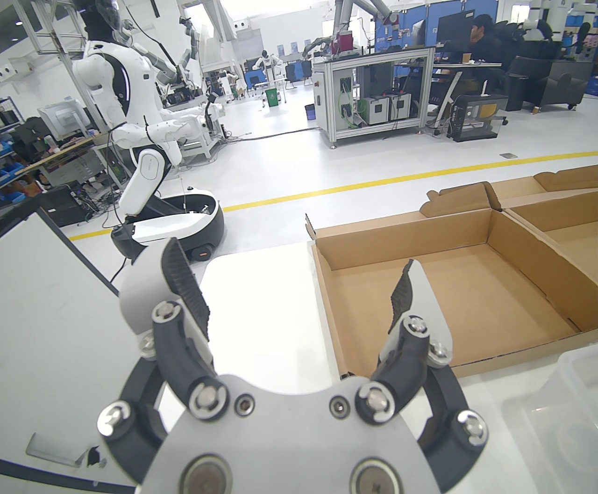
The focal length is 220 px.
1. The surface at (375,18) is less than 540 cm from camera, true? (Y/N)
Y.
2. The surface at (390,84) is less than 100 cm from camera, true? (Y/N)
N.
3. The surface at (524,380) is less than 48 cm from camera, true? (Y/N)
Y.
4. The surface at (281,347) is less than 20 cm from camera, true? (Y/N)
N.
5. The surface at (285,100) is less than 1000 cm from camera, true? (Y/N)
Y.
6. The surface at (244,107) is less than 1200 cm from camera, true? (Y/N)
Y.
